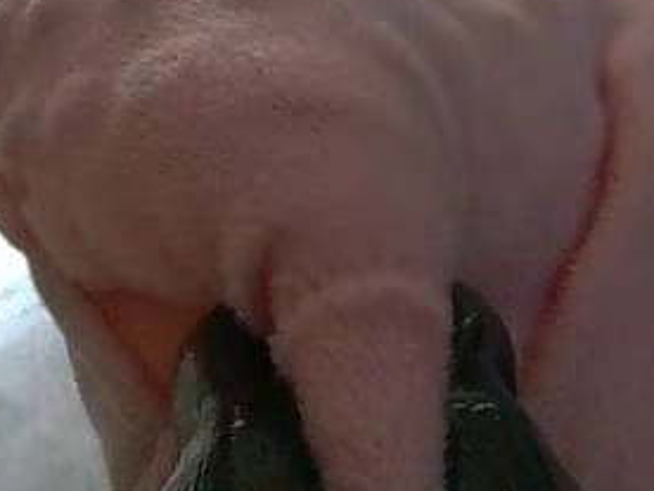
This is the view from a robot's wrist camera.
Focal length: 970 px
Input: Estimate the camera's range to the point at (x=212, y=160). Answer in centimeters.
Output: 8.2cm
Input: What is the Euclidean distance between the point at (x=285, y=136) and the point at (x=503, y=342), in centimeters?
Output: 2.5cm
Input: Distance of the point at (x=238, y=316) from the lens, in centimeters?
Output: 8.1cm
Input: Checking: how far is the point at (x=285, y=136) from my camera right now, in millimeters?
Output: 81mm
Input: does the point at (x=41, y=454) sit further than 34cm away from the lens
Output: yes
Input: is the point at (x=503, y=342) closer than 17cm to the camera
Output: yes
